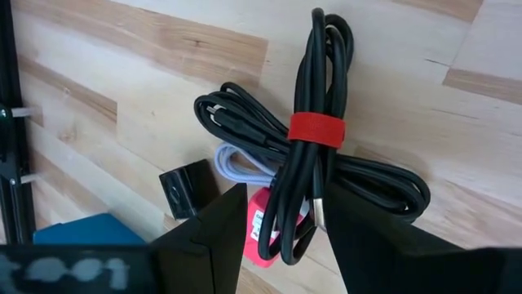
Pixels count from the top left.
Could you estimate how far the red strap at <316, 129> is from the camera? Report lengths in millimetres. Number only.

120

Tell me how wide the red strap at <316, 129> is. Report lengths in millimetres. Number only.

14

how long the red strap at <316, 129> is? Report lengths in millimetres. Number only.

26

